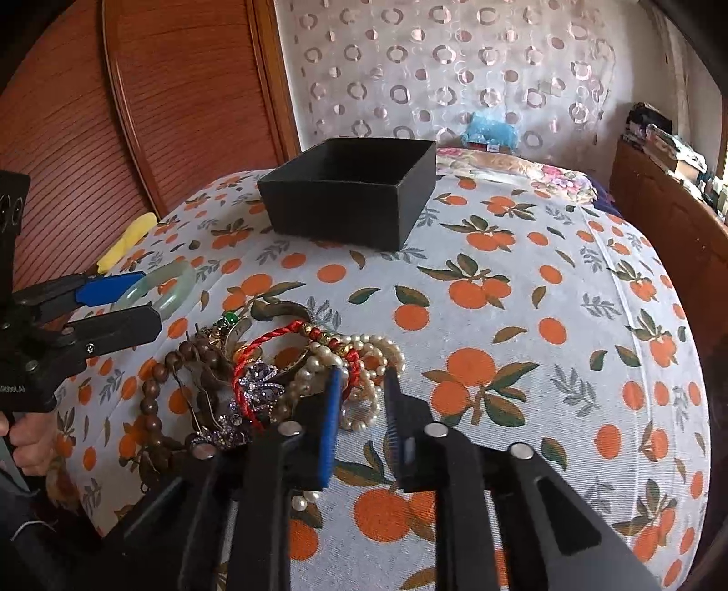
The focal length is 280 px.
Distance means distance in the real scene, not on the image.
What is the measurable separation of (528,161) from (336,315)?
1337mm

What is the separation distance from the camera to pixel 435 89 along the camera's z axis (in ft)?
4.676

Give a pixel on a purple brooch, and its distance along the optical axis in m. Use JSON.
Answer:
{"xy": [262, 391], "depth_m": 0.121}

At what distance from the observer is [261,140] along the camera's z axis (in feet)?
3.464

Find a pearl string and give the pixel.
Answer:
[369,359]

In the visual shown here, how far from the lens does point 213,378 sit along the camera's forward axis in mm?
138

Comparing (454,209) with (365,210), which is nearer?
(365,210)

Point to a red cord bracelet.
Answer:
[273, 339]

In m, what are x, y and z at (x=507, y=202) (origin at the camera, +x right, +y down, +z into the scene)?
(0.154, -0.112, 0.255)

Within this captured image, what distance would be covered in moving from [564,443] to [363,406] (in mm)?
109

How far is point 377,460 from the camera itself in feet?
0.379

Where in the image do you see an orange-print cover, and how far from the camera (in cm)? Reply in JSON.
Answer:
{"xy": [523, 318], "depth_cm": 15.7}

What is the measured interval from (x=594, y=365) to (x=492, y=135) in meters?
1.917

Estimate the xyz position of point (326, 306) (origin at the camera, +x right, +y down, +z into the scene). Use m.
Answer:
(-0.024, 0.000, 0.184)

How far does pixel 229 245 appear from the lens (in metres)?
0.255

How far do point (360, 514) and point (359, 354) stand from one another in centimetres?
8.4

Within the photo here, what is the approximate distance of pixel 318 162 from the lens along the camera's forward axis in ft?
0.911

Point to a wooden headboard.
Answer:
(159, 105)

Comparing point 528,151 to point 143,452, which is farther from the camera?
point 528,151

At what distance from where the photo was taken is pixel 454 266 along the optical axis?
19.6 cm

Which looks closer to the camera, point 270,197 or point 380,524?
point 380,524

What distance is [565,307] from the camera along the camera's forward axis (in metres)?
0.158
